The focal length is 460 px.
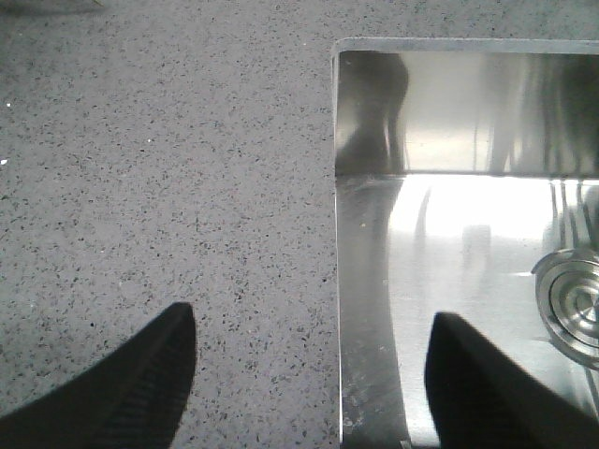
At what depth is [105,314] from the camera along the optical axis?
0.925 feet

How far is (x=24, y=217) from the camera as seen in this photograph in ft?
1.03

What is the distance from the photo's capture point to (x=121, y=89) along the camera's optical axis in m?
0.37

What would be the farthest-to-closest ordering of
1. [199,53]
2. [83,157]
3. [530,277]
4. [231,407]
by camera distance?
[530,277], [199,53], [83,157], [231,407]

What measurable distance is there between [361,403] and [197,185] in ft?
0.92

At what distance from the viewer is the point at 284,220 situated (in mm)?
312

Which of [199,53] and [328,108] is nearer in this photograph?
[328,108]

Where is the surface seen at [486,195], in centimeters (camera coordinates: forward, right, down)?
(55.6, 23.8, -1.0)

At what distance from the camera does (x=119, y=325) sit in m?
0.28

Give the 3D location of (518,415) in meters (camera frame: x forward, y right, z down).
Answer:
(0.076, 0.038, 0.035)

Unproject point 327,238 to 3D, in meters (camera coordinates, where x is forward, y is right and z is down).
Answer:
(0.304, 0.026, 0.023)

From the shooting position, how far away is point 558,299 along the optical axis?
19.69 inches

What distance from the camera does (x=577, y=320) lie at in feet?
1.60

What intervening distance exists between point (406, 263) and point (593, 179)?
267 millimetres

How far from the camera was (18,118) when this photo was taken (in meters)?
0.36

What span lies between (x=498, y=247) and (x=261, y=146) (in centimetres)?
32.9

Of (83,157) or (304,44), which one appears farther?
(304,44)

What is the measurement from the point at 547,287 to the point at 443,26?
0.997 ft

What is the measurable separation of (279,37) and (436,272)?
0.29 metres

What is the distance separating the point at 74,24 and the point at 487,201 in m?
0.47

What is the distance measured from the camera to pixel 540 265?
51.9 centimetres

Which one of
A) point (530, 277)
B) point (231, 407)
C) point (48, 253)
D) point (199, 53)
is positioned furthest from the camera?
point (530, 277)

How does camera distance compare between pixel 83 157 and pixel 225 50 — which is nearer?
pixel 83 157
